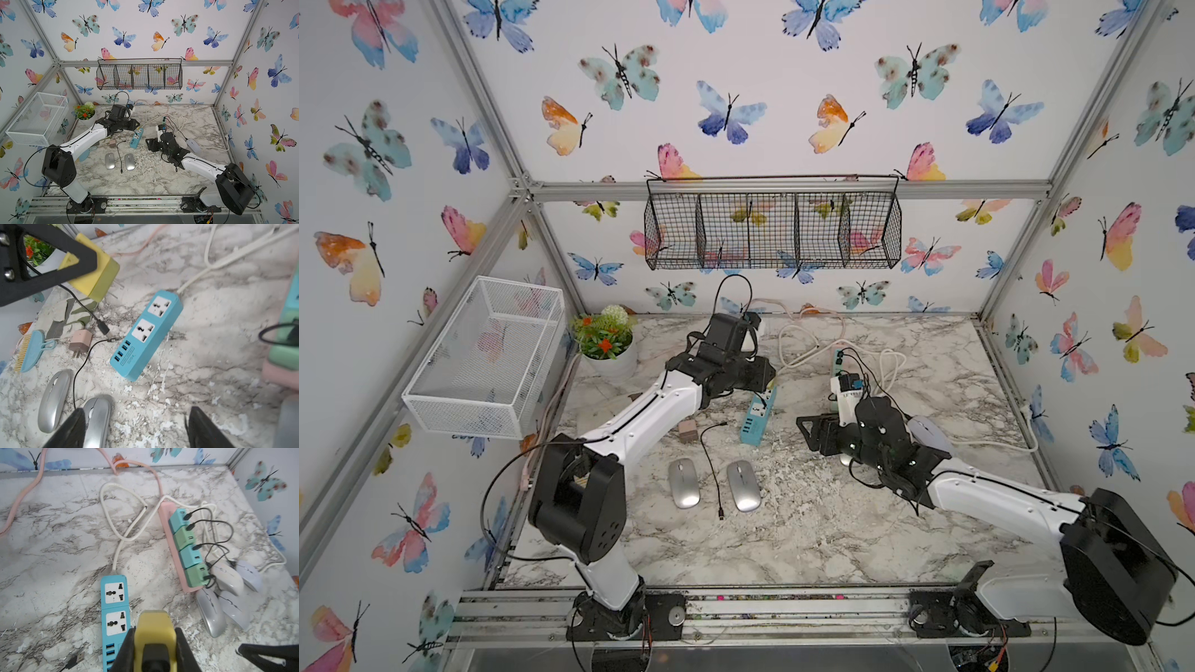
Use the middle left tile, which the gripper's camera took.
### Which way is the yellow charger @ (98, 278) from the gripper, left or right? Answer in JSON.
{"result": "left"}

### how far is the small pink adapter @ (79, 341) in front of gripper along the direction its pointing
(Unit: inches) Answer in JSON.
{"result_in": 9.4}

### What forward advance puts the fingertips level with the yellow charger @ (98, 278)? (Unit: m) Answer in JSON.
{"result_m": 0.086}

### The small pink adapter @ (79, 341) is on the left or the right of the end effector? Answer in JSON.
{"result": "left"}

